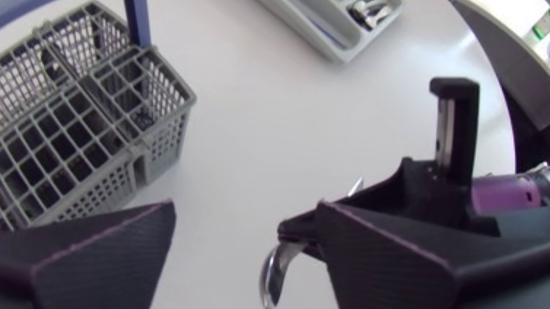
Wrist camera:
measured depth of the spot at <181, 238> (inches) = 12.2
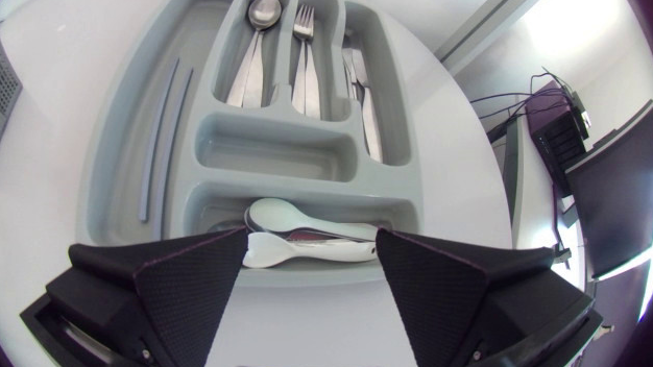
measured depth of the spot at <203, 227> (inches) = 6.4
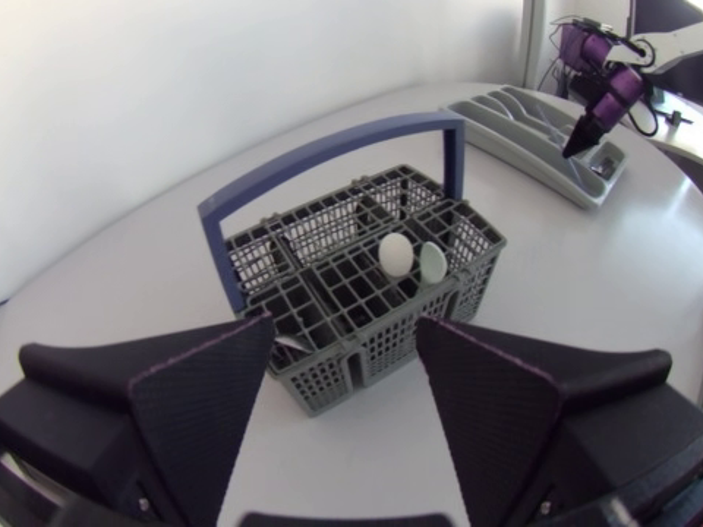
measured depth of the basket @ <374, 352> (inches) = 10.0
